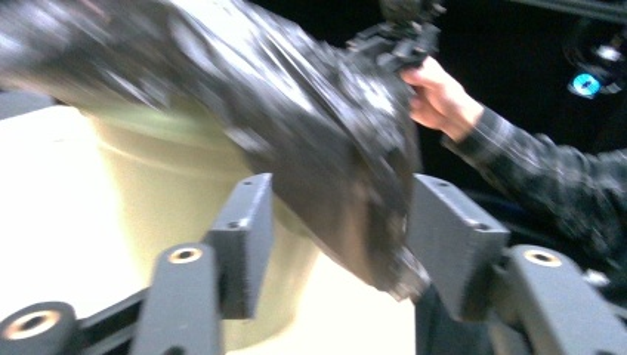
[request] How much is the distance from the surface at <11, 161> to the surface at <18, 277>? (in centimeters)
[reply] 21.3 centimeters
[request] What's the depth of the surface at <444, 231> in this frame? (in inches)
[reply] 3.7 inches
